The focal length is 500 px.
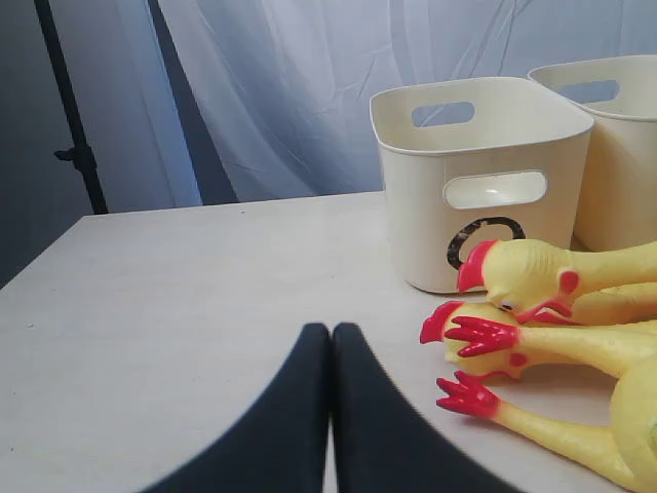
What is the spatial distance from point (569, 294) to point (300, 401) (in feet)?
0.97

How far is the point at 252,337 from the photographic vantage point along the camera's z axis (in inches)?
17.59

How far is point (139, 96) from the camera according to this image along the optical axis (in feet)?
3.11

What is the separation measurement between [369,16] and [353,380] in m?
0.72

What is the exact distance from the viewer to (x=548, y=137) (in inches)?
19.57

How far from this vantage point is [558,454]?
0.31 m

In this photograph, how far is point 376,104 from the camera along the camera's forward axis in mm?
576

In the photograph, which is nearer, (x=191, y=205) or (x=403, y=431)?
(x=403, y=431)

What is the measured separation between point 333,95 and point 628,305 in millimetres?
548

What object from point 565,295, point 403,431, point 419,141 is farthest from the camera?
point 419,141

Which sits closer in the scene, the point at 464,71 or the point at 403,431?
the point at 403,431

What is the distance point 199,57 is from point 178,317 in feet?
1.71

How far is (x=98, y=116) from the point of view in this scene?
0.99m

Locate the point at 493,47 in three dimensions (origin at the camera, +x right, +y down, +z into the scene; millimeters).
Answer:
(238, -252, 731)

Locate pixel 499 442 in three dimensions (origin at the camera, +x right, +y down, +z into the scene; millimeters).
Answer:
(110, 139, 325)

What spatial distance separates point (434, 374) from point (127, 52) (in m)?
0.79

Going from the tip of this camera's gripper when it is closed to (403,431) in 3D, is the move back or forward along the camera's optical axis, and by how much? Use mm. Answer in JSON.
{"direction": "back", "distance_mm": 46}

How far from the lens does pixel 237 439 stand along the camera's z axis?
0.07m

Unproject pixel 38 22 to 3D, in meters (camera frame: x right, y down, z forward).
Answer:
(-0.397, -0.277, 0.702)

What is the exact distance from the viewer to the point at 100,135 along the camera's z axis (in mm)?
1013

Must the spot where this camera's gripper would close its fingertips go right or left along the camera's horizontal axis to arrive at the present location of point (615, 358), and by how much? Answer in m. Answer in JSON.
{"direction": "right", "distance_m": 0.165}

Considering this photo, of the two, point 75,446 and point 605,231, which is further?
point 605,231

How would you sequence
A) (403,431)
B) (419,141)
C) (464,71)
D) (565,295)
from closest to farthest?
(403,431)
(565,295)
(419,141)
(464,71)

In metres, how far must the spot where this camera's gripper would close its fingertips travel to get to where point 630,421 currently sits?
0.21

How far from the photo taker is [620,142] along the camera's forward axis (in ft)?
1.39

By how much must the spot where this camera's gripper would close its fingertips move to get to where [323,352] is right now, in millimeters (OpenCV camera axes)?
(-2, -7, -20)
